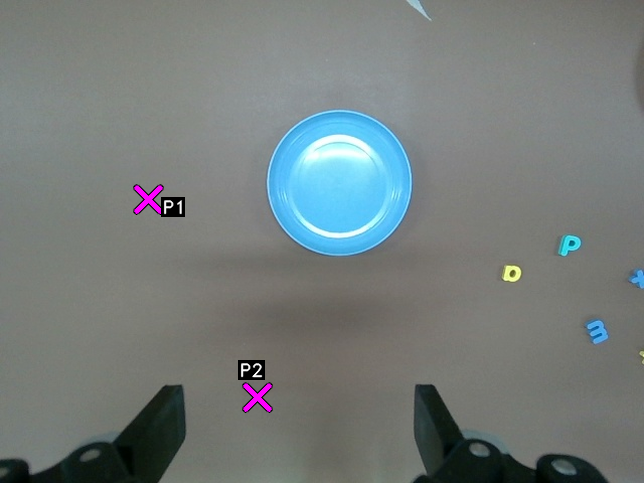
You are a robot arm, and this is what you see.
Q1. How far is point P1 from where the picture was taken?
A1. 55.5cm

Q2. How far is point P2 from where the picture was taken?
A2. 61.6cm

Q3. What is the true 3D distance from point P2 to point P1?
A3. 34.5cm

